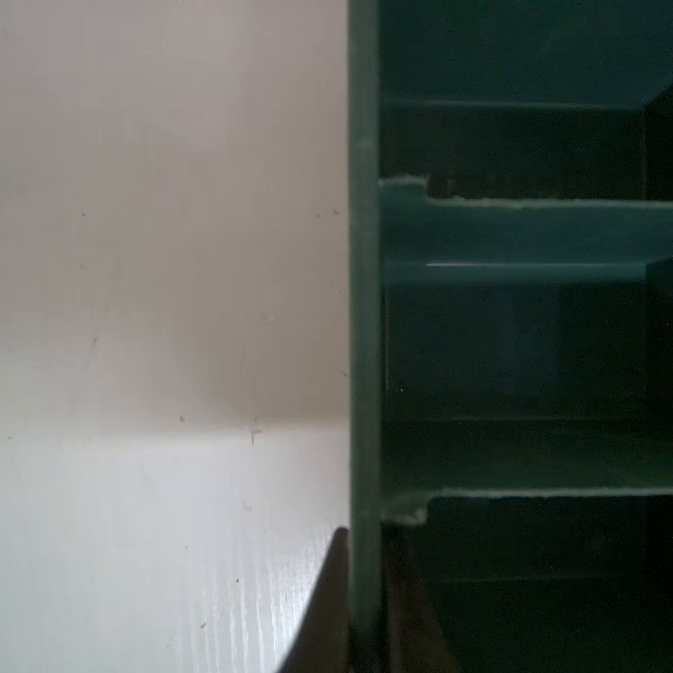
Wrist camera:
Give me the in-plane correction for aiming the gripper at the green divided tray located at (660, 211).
70 millimeters right; 72 millimeters up.

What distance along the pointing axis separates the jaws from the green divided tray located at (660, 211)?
30 millimeters.

